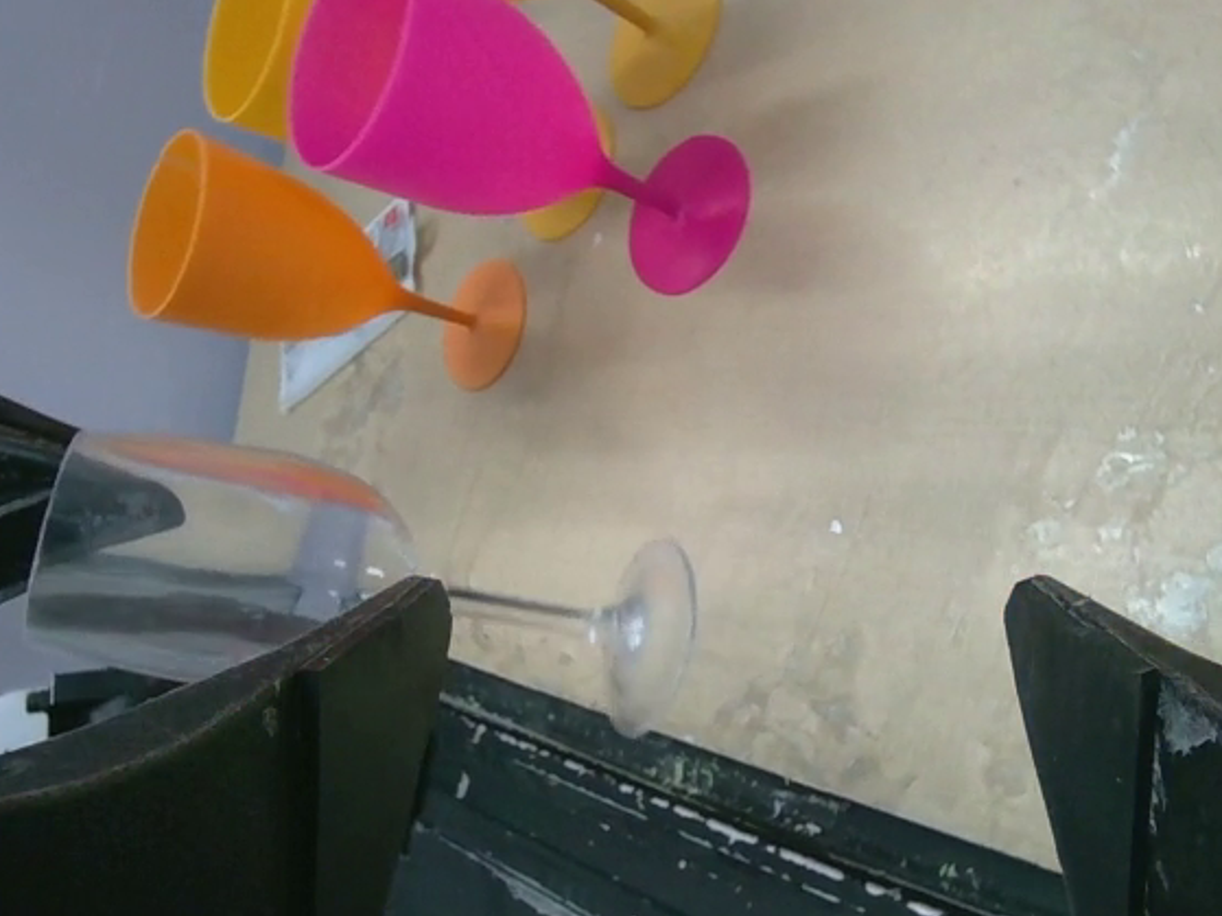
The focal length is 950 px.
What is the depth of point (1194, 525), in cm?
27.9
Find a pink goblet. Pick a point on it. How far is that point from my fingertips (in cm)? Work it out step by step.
Where the fingertips would meet: pixel (726, 597), depth ≈ 15.0 cm
Pink goblet: pixel (438, 108), depth ≈ 30.3 cm
Ahead = object depth − fingertip depth = 30.3 − 15.0 = 15.3 cm
Right of the fingertips ≈ -9.4 cm
Down from the fingertips ≈ -14.1 cm
Distance = √(ahead² + right² + down²) = √(15.3² + (-9.4)² + (-14.1)²) = 22.8 cm
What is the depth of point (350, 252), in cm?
44.2
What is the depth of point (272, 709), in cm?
9.4
